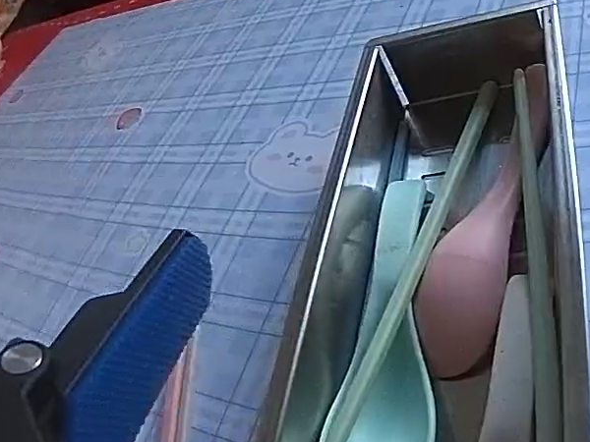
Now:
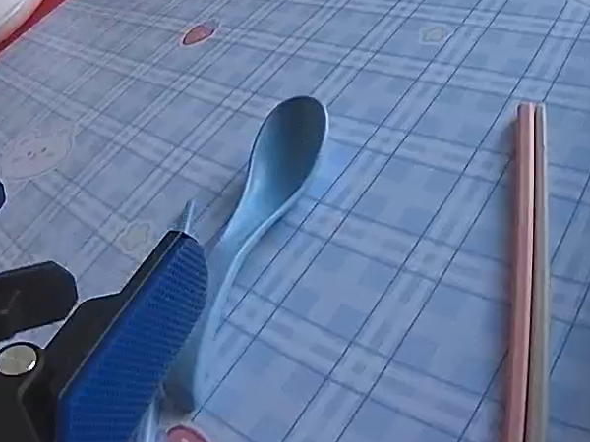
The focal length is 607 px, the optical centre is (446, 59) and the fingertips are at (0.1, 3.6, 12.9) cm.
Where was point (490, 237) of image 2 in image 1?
out of view
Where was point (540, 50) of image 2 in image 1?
[212, 253]
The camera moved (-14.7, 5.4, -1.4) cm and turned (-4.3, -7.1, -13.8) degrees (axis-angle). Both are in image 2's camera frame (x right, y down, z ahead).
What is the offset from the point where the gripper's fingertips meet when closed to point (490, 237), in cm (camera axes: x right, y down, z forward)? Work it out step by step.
Match in image 1: out of view, so can't triangulate
Estimated depth ≈ 22.1 cm
Right of the camera ≈ 1.6 cm
Down from the camera ≈ 6.7 cm
Offset = (right, down, depth) - fingertips = (1.6, 6.7, 22.1) - (0.1, 3.6, 12.9) = (1.5, 3.1, 9.2) cm
If I closed now, would that point be between the fingertips? no
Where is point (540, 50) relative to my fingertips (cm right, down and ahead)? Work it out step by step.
Match in image 1: (212, 253)
Lens distortion: too large to triangulate
Estimated depth ≈ 30.9 cm
Right of the camera = (x - centre x) × depth / focal length = (540 - 446) × 30.9 / 607 = 4.8 cm
Down from the camera = (y - centre y) × depth / focal length = (50 - 59) × 30.9 / 607 = -0.5 cm
Offset = (right, down, depth) - fingertips = (4.8, -0.5, 30.9) - (0.1, 3.6, 12.9) = (4.7, -4.1, 18.0) cm
If I closed now, would that point be between the fingertips? no
